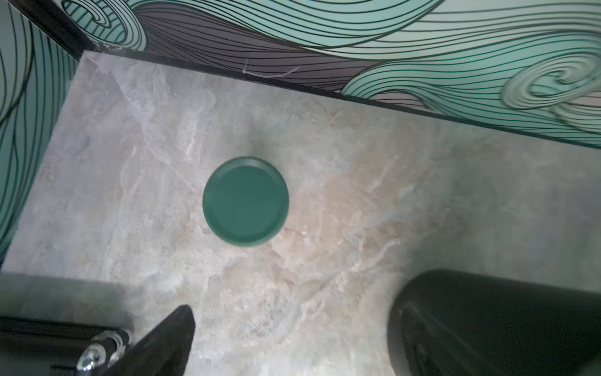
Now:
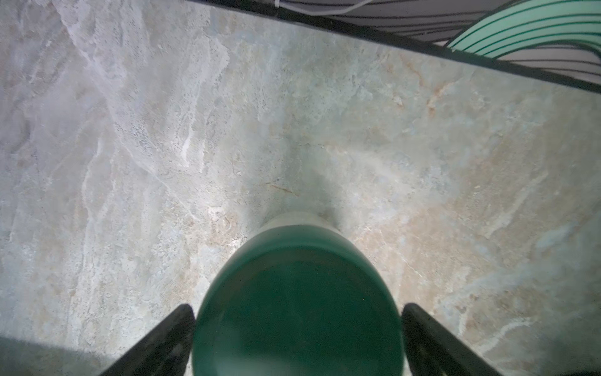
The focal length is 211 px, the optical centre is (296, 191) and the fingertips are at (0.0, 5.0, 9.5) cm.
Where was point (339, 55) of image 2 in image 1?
[279, 97]
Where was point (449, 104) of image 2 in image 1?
[341, 122]
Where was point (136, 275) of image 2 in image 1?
[153, 228]
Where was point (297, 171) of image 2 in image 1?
[257, 160]
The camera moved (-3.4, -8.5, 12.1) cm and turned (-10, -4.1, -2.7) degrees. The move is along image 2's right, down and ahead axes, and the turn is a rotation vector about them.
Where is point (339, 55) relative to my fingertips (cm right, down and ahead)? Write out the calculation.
In image 1: (279, 97)
Lens distortion: small
With the camera's turn undone = (279, 97) rotated by (10, 4.1, 2.7) degrees = (299, 49)
Parallax in x = 299 - 339 = -40 px
Pixels from centre = 299 - 296 = 3 px
Depth = (focal length · move right - pixels from centre · move ahead) / parallax = (211 · (-3.4) - 3 · 12.1) / (-40) = (-717.4 - 36.3) / (-40) = -753.7 / (-40) = 18.8 cm
Right of the camera ≈ 3.8 cm
Down from the camera ≈ -11.4 cm
Offset = (right, down, depth) - fingertips = (3.8, -11.4, 18.8) - (0.0, 5.0, 9.5) = (3.8, -16.4, 9.3) cm
Between the fingers? no
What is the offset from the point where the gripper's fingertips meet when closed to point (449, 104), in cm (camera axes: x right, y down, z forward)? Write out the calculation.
In image 1: (341, 122)
Lens distortion: small
With the camera's turn undone = (341, 122) rotated by (10, 4.1, 2.7) degrees = (366, 79)
Parallax in x = 366 - 449 = -83 px
Pixels from centre = 366 - 296 = 70 px
Depth = (focal length · move right - pixels from centre · move ahead) / parallax = (211 · (-3.4) - 70 · 12.1) / (-83) = (-717.4 - 847) / (-83) = -1564.4 / (-83) = 18.8 cm
Right of the camera ≈ 13.7 cm
Down from the camera ≈ -7.3 cm
Offset = (right, down, depth) - fingertips = (13.7, -7.3, 18.8) - (0.0, 5.0, 9.5) = (13.7, -12.3, 9.3) cm
Between the fingers? no
